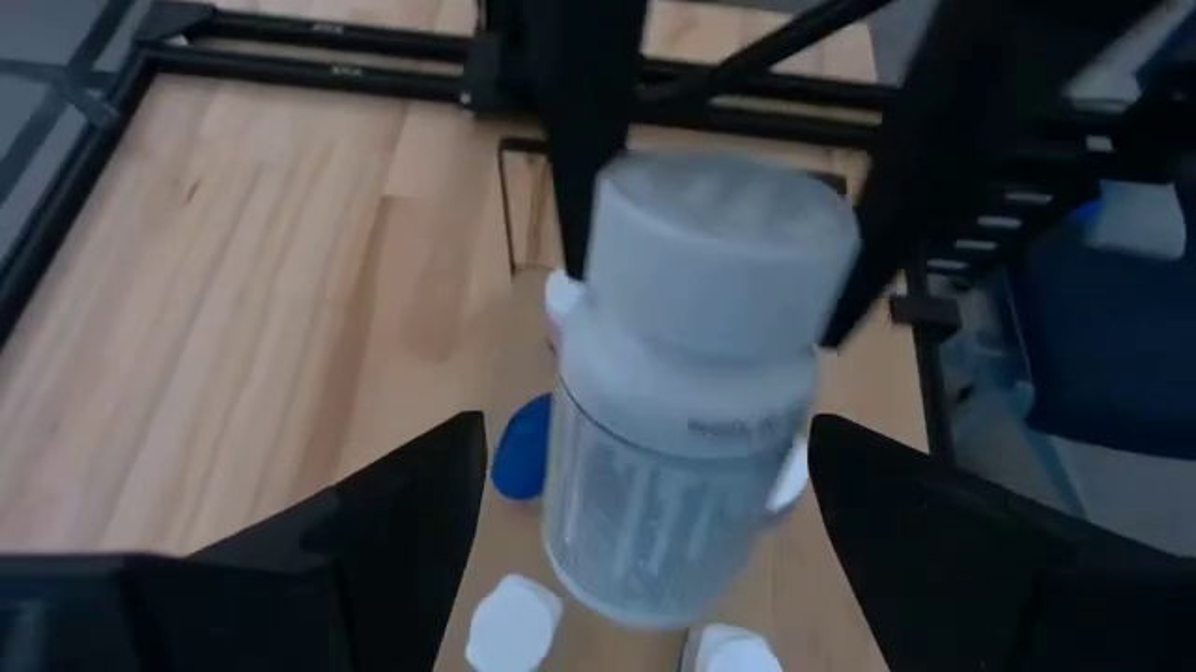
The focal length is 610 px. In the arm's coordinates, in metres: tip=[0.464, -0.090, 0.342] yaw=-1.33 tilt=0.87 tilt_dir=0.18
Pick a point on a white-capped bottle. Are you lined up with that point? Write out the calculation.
White-capped bottle: pixel (683, 381)
Where the gripper would land if it went straight down: (658, 447)
Offset right in the picture ≈ 0.001 m
Offset up in the picture ≈ 0.006 m
Picture right, in the arm's axes = (cos(yaw), sin(yaw)) = (cos(-1.33), sin(-1.33)) = (0.238, -0.971)
Picture up, in the arm's axes = (-sin(yaw), cos(yaw)) = (0.971, 0.238)
Move = offset right * picture right + offset up * picture up = 0.001 * (0.238, -0.971) + 0.006 * (0.971, 0.238) = (0.006, 0.000) m
Goal = tip + move = (0.464, -0.090) + (0.006, 0.000) = (0.470, -0.090) m
Length of the move = sqrt(0.006^2 + 0.000^2) = 0.006 m
Lined up (within 0.02 m)? 0.006 < 0.02, so yes
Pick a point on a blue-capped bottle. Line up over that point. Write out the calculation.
Blue-capped bottle: pixel (520, 443)
Where the gripper would land if it went straight down: (658, 447)
Offset right in the picture ≈ -0.040 m
Offset up in the picture ≈ 0.076 m
Picture right, in the arm's axes = (cos(yaw), sin(yaw)) = (cos(-1.33), sin(-1.33)) = (0.238, -0.971)
Picture up, in the arm's axes = (-sin(yaw), cos(yaw)) = (0.971, 0.238)
Move = offset right * picture right + offset up * picture up = -0.040 * (0.238, -0.971) + 0.076 * (0.971, 0.238) = (0.064, 0.057) m
Goal = tip + move = (0.464, -0.090) + (0.064, 0.057) = (0.528, -0.033) m
Length of the move = sqrt(0.064^2 + 0.057^2) = 0.086 m
Lined up already (within 0.02 m)? 0.086 >= 0.02, so no
